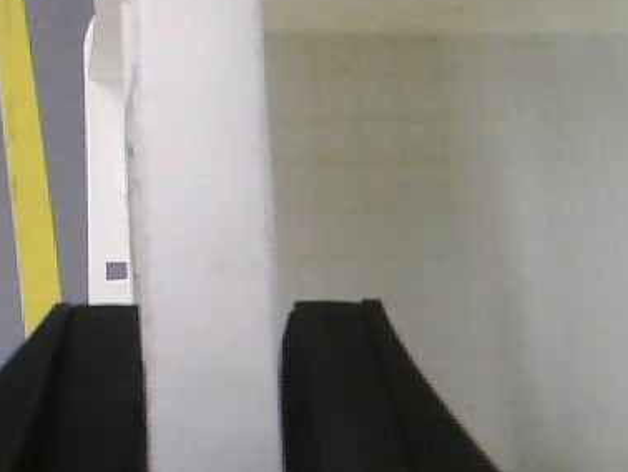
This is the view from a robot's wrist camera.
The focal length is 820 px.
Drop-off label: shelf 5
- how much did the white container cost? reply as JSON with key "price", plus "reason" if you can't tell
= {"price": null, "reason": "can't tell the price from a photo"}
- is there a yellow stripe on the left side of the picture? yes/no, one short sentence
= Yes, a yellow stripe runs down the left side.
- Could you estimate how far the white side wall at x=196, y=88 is from the camera in centimetres? Round it. Number only.
= 9
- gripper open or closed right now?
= Open, fingers apart
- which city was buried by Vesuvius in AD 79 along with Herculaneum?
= Pompeii
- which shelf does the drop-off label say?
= Shelf 5
